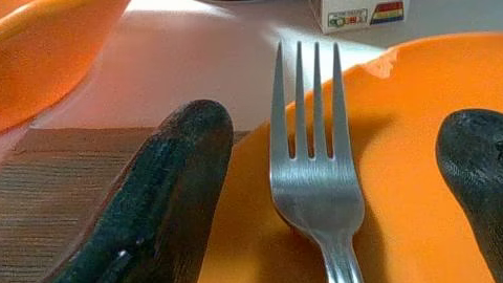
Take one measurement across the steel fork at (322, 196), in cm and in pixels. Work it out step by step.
True span ≈ 2.4 cm
Edge pixels: (274, 204), (360, 190)
Span in the image = √((360 − 274)² + (204 − 190)²) = 87 px
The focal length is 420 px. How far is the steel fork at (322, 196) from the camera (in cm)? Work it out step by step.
Distance from the camera = focal length × true span ÷ span in the image = 420 × 2.4 ÷ 87 = 11.6 cm
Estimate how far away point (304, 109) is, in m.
0.14
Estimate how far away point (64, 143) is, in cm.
15.2
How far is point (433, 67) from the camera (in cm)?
15.8
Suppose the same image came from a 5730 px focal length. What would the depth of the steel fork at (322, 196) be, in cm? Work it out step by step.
Distance from the camera = focal length × true span ÷ span in the image = 5730 × 2.4 ÷ 87 = 158.1 cm
